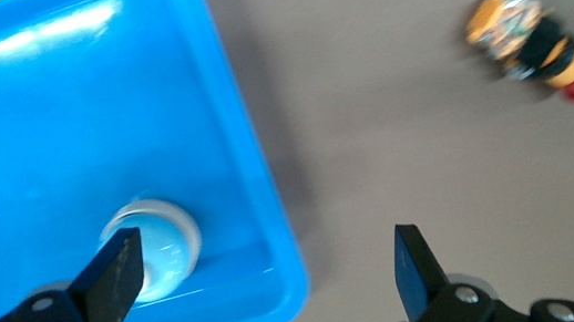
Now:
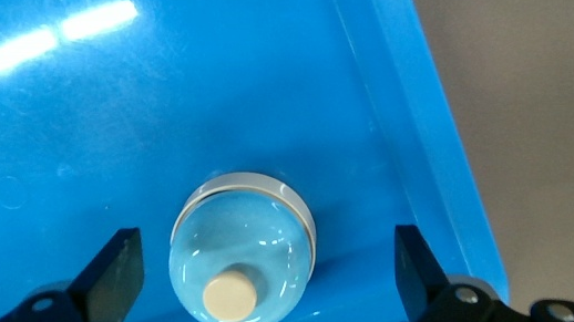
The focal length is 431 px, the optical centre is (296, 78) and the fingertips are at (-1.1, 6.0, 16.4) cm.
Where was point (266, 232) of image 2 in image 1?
[162, 241]
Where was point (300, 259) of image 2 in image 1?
[185, 257]
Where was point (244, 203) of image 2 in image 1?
[149, 221]
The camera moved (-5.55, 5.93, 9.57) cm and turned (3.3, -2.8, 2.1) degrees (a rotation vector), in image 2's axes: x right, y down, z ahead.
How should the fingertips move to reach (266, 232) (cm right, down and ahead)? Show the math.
In image 1: (162, 241)
Lens distortion: small
With the camera's turn undone = (162, 241) rotated by (-3.3, 2.8, -2.1) degrees = (188, 272)
Shift in x = 188 - 266 = -78 px
Pixels from centre = 188 - 296 = -108 px
Depth = (focal length · move right - pixels from centre · move ahead) / shift = (431 · (-5.55) - (-108) · 9.57) / (-78) = (-2392.05 - (-1033.56)) / (-78) = -1358.49 / (-78) = 17.4 cm
Right of the camera = (x - centre x) · depth / focal length = (266 - 296) · 17.4 / 431 = -1.2 cm
Down from the camera = (y - centre y) · depth / focal length = (232 - 78) · 17.4 / 431 = 6.2 cm
From the fingertips = (right, down, depth) - fingertips = (-1.2, 6.2, 17.4) - (-1.1, 6.0, 16.4) = (-0.1, 0.2, 1.0) cm
Is that point where the fingertips would close? maybe
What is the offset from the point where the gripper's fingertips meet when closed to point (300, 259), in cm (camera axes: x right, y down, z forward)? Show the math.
In image 1: (185, 257)
Lens distortion: small
With the camera's turn undone = (185, 257) rotated by (-3.3, 2.8, -2.1) degrees = (212, 288)
Shift in x = 212 - 300 = -88 px
Pixels from centre = 212 - 296 = -84 px
Depth = (focal length · move right - pixels from centre · move ahead) / shift = (431 · (-5.55) - (-84) · 9.57) / (-88) = (-2392.05 - (-803.88)) / (-88) = -1588.17 / (-88) = 18.0 cm
Right of the camera = (x - centre x) · depth / focal length = (300 - 296) · 18.0 / 431 = 0.2 cm
Down from the camera = (y - centre y) · depth / focal length = (259 - 78) · 18.0 / 431 = 7.6 cm
From the fingertips = (right, down, depth) - fingertips = (0.2, 7.6, 18.0) - (-1.1, 6.0, 16.4) = (1.3, 1.6, 1.6) cm
Is that point where the fingertips would close? no
